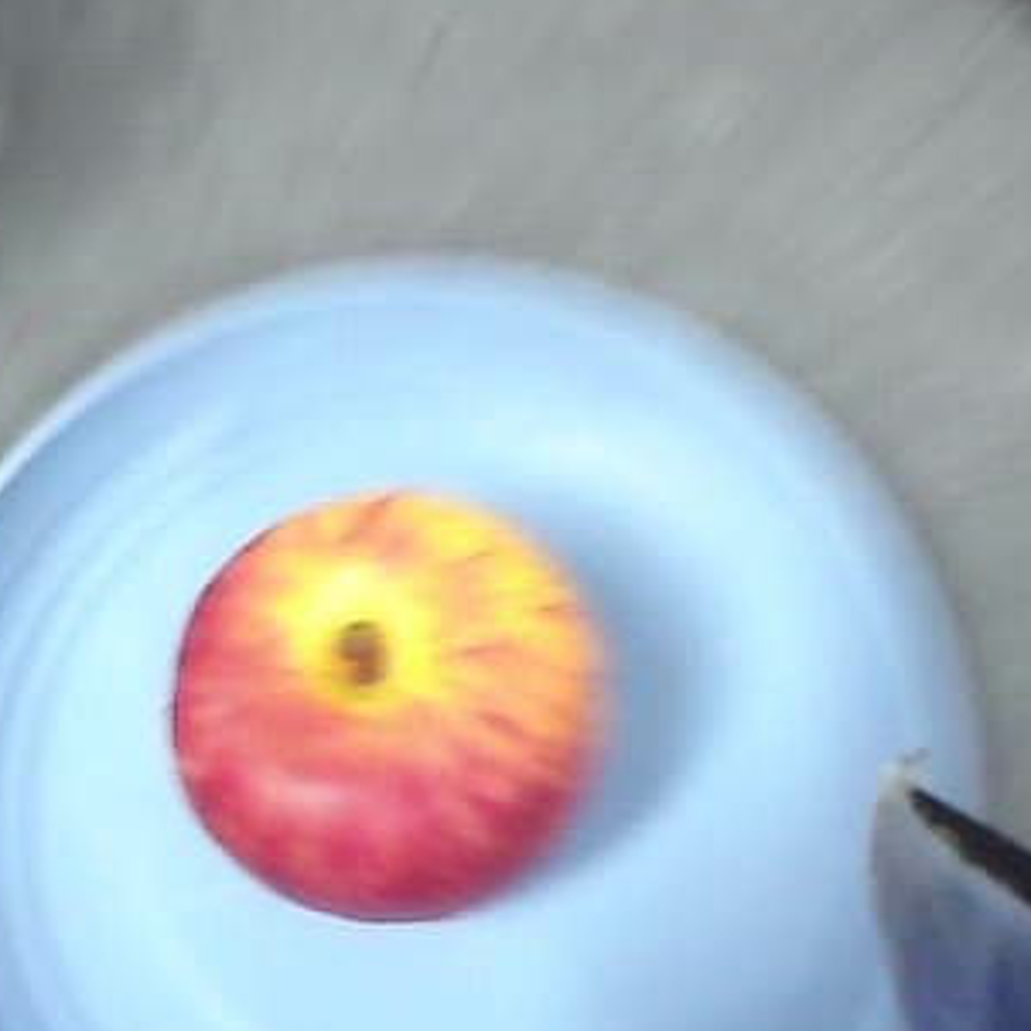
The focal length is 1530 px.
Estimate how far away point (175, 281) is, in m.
0.349
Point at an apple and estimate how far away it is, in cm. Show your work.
Pixel: (387, 701)
Edge pixels: (172, 704), (602, 704)
Span in pixels = 602 - 172 = 430 px
Physical span ≈ 7.0 cm
Depth = focal length * physical span / span in pixels = 1530 * 7.0 / 430 = 24.9 cm
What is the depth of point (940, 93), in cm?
34.9
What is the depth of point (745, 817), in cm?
29.8
